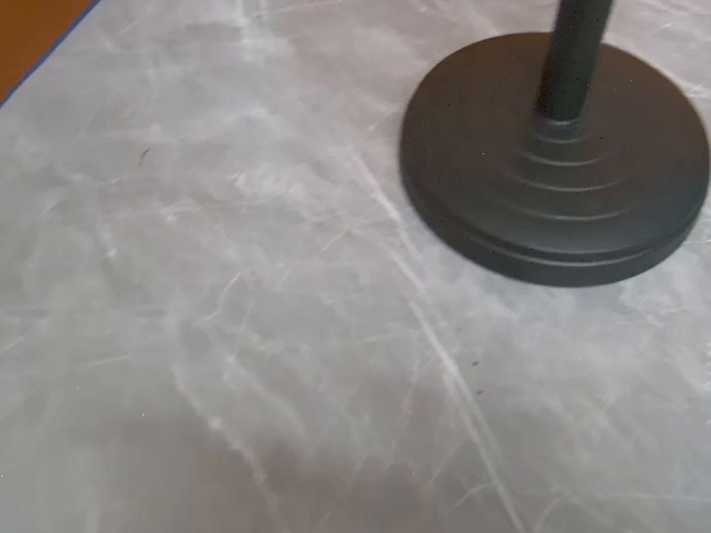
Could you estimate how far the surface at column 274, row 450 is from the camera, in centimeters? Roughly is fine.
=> 17 cm
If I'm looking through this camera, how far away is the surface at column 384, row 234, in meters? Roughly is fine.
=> 0.22 m
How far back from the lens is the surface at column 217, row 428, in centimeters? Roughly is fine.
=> 18 cm
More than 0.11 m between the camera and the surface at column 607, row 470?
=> Yes
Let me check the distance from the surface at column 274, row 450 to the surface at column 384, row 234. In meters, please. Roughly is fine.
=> 0.08 m
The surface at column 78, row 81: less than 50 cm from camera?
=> Yes
